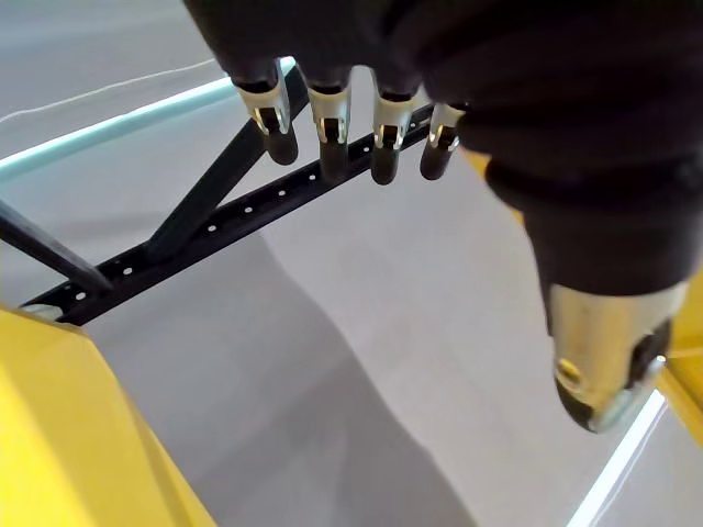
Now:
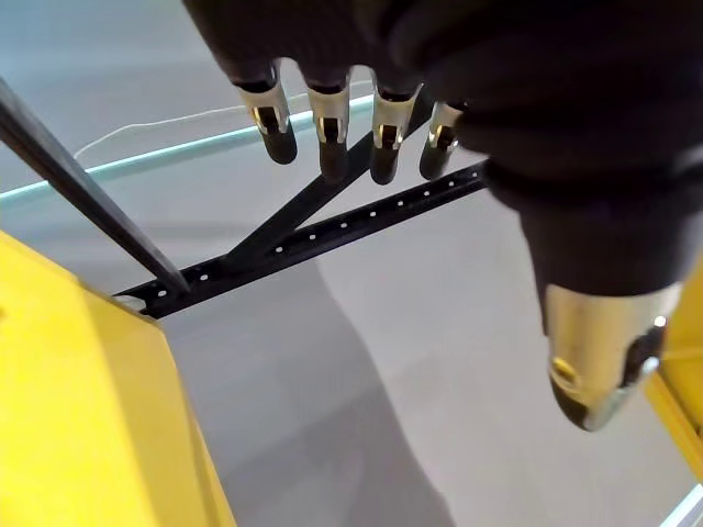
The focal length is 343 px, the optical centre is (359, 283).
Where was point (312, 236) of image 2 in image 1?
[248, 209]
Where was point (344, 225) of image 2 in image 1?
[282, 193]
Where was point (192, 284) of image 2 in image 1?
[115, 281]
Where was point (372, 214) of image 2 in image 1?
[312, 178]
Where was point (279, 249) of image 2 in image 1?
[212, 228]
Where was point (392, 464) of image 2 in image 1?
[374, 429]
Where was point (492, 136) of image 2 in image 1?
on the gripper
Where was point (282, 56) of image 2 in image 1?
on the gripper
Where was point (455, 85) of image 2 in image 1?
on the gripper
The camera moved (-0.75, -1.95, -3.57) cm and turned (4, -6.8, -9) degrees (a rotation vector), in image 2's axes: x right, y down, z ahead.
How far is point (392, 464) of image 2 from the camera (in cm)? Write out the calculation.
In image 1: (374, 429)
Lens distortion: small
Corrected for the turn = (374, 429) rotated by (-4, 6.8, 9) degrees = (390, 463)
Parallax in x = 390 - 392 = -2 px, too small to triangulate
Depth ≈ 70.1 cm
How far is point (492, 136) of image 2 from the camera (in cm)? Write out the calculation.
In image 1: it moves with the camera, so can't triangulate
Depth ≈ 5.6 cm
